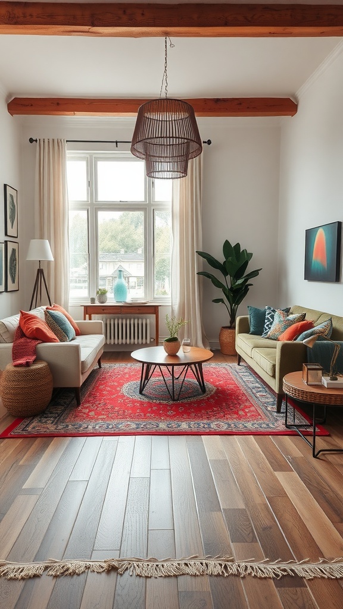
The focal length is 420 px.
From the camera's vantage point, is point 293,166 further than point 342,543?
Yes

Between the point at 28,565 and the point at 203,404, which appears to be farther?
the point at 203,404

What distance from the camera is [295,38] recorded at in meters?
4.09

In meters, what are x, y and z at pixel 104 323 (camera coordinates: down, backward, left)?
(0.29, -6.20, 0.99)

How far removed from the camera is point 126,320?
6.19 m

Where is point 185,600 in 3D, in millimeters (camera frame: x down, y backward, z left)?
(1075, -1521, -51)

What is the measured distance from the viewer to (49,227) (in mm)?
6074

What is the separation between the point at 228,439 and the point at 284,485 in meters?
0.69

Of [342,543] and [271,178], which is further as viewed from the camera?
[271,178]

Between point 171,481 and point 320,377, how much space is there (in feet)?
4.02

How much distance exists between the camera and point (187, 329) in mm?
6195

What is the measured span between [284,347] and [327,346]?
0.33 metres

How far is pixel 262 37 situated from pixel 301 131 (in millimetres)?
1762

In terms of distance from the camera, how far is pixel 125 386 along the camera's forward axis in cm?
427

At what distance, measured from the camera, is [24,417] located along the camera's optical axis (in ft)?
11.1

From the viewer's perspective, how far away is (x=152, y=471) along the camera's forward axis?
2.48 metres

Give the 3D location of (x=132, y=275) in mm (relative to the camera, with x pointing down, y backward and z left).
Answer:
(-447, -6371, 591)

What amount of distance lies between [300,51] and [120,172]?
2.94 metres

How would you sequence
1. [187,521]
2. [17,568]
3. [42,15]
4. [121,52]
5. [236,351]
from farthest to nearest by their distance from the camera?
[236,351] → [121,52] → [42,15] → [187,521] → [17,568]

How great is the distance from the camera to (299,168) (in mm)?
5371

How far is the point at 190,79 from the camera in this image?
5.06 m

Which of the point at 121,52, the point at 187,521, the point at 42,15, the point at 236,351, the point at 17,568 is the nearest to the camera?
the point at 17,568

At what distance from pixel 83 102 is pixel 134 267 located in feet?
7.70
